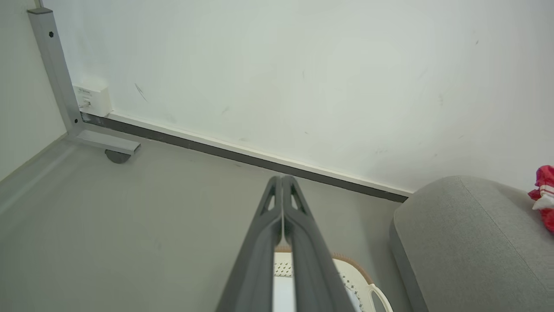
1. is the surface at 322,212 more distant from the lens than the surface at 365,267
Yes
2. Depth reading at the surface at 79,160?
613 mm
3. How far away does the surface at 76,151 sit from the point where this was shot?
628 mm
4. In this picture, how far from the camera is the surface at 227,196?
680 mm
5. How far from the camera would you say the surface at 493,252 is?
392 mm
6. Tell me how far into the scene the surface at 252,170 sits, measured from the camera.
797 mm
